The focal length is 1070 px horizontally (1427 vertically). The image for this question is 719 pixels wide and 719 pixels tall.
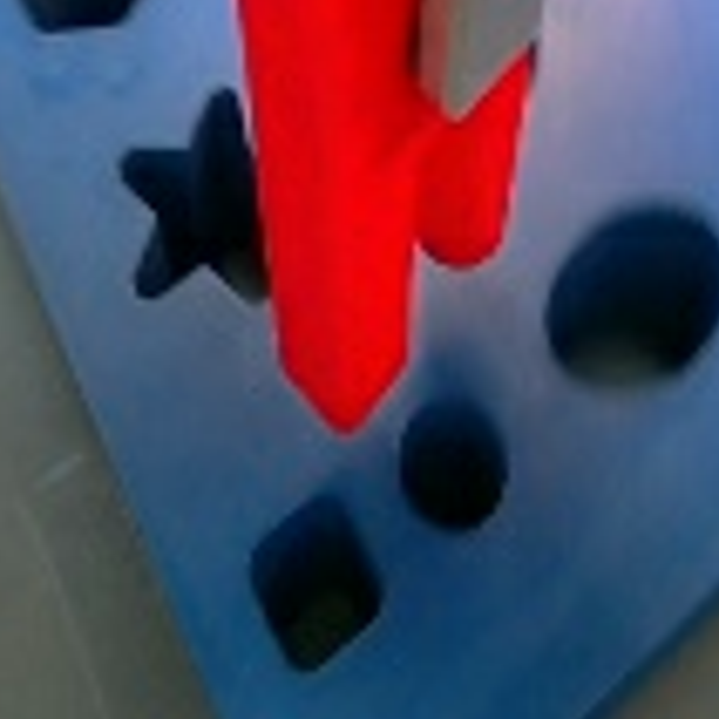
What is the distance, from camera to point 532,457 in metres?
0.224

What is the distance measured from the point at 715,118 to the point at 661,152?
1.6cm

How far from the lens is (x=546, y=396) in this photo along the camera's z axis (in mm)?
228

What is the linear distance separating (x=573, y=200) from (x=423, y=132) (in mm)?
102

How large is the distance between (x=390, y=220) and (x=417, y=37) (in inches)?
1.17

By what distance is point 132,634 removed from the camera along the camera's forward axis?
0.263 m

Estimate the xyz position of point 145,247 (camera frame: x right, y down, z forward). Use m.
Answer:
(-0.049, -0.019, 0.243)

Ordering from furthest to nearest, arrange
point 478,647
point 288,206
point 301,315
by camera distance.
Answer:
point 478,647 > point 301,315 > point 288,206

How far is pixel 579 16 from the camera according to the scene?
0.262 meters

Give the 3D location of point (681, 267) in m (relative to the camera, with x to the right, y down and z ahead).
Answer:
(0.078, -0.017, 0.259)

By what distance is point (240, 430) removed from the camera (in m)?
0.227

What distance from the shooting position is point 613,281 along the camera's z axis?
26.6 cm

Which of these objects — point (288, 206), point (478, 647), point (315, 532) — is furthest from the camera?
point (315, 532)

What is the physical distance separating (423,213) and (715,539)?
3.14 inches

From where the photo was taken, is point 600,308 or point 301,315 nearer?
point 301,315

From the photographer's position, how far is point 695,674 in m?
0.258

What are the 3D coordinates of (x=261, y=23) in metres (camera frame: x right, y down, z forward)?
(-0.012, -0.032, 0.131)

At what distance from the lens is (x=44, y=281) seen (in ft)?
0.786

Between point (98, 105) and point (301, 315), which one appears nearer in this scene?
point (301, 315)

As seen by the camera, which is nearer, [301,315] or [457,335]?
[301,315]

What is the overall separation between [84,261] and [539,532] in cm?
11.0

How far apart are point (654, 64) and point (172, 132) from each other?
0.386 feet

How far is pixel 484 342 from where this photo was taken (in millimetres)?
233
